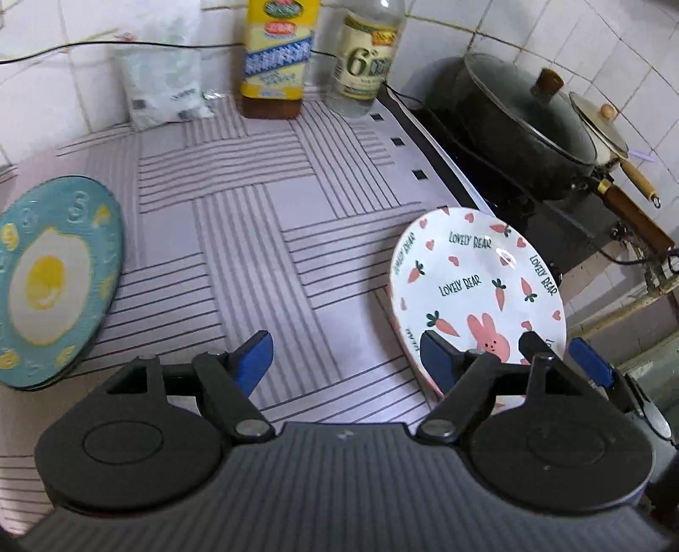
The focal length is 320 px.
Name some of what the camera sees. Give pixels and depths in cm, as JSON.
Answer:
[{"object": "bag", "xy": [161, 77], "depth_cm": 25.1}]

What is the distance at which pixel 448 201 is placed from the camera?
0.346m

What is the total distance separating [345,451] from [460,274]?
263mm

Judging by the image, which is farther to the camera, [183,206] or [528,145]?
[528,145]

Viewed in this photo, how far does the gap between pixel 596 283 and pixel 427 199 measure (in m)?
0.962

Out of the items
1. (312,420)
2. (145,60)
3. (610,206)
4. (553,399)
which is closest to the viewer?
(553,399)

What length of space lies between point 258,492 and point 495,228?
1.070 ft

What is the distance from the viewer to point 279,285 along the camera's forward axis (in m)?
0.250

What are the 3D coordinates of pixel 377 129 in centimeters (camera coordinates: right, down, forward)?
(4.5, -17.3, 38.6)

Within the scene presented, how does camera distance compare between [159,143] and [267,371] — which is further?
[159,143]

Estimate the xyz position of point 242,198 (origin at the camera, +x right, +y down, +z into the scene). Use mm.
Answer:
(-95, -60, 283)

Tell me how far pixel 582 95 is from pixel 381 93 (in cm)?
81.7

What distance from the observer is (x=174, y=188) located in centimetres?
27.3

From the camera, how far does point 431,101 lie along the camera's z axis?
537 mm

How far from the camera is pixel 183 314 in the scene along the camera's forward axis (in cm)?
21.9

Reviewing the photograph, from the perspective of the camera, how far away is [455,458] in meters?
0.049

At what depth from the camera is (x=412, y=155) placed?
37.4 cm

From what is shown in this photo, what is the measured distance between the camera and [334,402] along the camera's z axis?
0.214 metres
